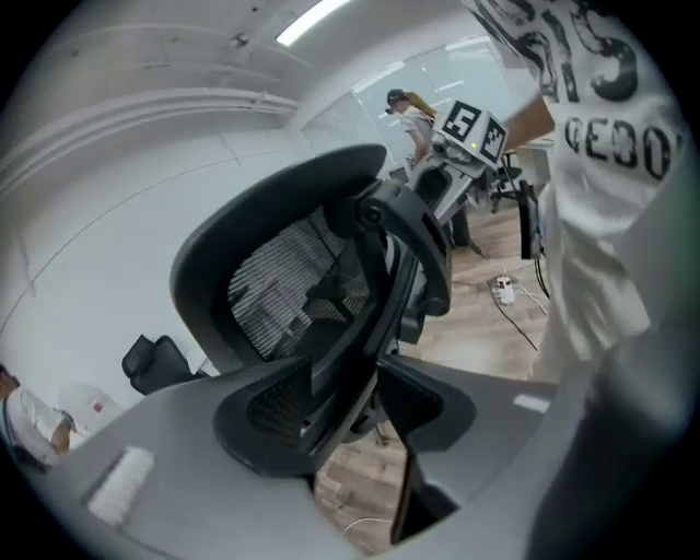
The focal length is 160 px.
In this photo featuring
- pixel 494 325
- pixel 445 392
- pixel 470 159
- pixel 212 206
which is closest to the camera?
pixel 445 392

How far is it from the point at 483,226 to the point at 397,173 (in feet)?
3.765

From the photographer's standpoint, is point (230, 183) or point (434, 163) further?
point (230, 183)

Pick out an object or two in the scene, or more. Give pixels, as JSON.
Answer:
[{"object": "mesh backrest", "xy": [296, 284]}]

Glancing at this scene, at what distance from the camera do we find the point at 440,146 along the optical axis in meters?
0.191

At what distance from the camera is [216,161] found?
1341 mm

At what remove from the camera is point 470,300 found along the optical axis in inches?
39.03

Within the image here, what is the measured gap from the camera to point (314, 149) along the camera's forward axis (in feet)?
8.112

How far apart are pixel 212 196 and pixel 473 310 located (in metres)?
2.489

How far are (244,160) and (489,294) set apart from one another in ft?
9.620

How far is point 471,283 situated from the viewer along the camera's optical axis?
1.085 metres

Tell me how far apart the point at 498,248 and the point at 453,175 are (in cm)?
155.4

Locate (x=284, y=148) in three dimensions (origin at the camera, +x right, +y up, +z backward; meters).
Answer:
(-1.079, 2.193, -2.274)

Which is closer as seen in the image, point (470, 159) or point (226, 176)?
point (470, 159)

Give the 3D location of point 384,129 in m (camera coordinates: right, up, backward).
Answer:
(0.560, 2.308, -2.033)

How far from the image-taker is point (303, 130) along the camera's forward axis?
7.493 feet

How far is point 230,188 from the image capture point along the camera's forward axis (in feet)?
4.865

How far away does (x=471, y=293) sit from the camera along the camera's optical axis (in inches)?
40.31
